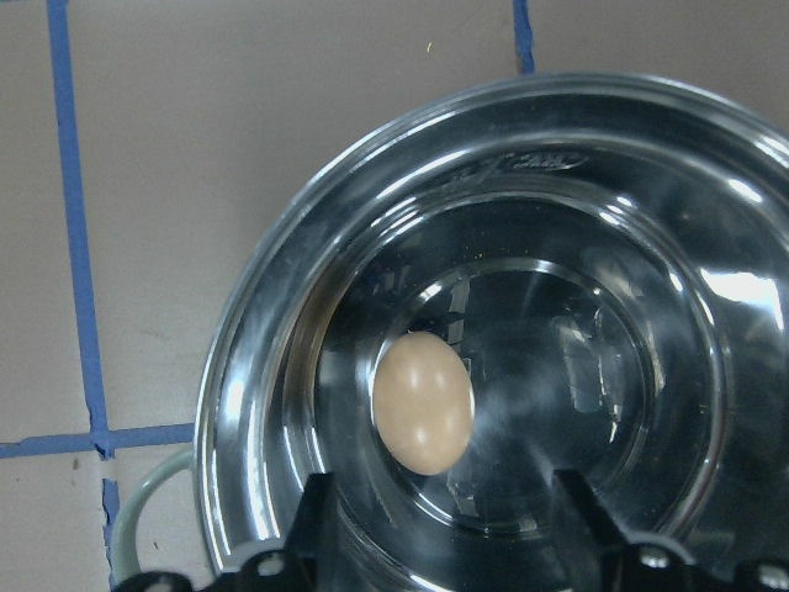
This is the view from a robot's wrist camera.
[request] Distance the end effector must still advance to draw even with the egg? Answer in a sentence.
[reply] In the pointing direction, the distance still to close between the jaws and the egg is 0.09 metres.
